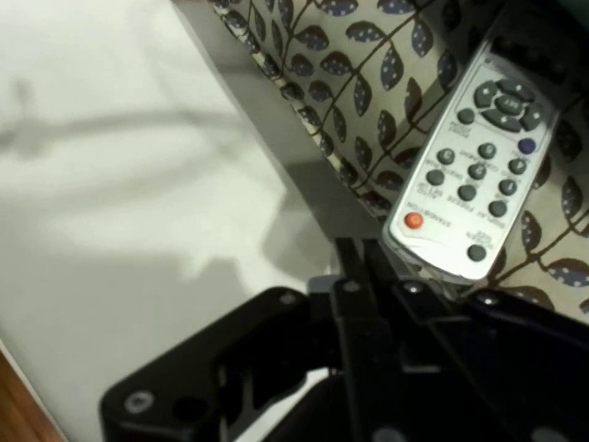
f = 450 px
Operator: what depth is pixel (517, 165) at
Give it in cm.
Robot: 20 centimetres
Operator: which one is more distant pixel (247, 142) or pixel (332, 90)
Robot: pixel (247, 142)
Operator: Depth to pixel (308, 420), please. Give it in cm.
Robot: 8 centimetres
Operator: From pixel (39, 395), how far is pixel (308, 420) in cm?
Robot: 27 centimetres
